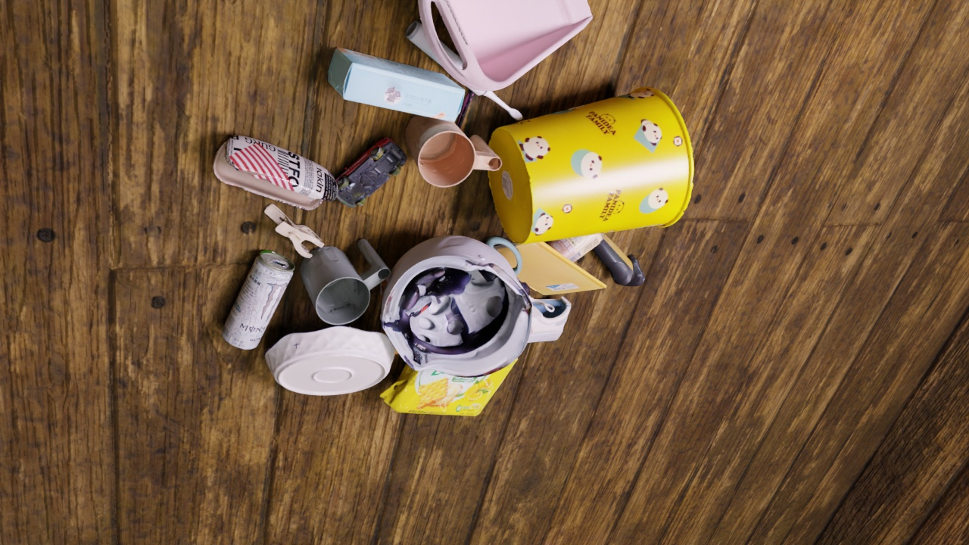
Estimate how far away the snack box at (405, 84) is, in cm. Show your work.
Endpoints: (328, 70), (462, 103)
Real span ≈ 19.0 cm
Span in the image = sqrt((462 - 328)^2 + (103 - 70)^2) = 138 px
Focal length ≈ 690 px
Distance = focal length * real span / span in the image = 690 * 19.0 / 138 = 95.0 cm
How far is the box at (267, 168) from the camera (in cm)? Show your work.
Endpoints: (216, 153), (336, 195)
Real span ≈ 17.5 cm
Span in the image = sqrt((336 - 216)^2 + (195 - 153)^2) = 127 px
Distance = focal length * real span / span in the image = 690 * 17.5 / 127 = 95.1 cm
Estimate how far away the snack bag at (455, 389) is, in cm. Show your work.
Endpoints: (382, 392), (497, 389)
Real span ≈ 21.4 cm
Span in the image = sqrt((497 - 382)^2 + (392 - 389)^2) = 115 px
Distance = focal length * real span / span in the image = 690 * 21.4 / 115 = 128.4 cm
